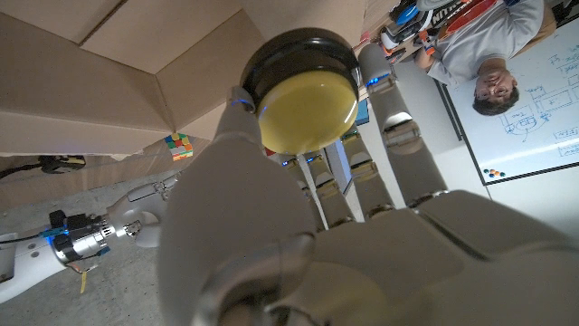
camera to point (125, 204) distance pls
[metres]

Approx. 0.391 metres.

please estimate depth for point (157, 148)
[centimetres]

Approx. 62.1 centimetres.

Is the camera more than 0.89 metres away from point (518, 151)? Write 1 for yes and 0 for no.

1

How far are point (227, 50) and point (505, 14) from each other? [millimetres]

Approx. 1570 millimetres.

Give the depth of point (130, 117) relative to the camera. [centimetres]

Approx. 26.6 centimetres.

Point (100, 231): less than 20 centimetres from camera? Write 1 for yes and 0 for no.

0

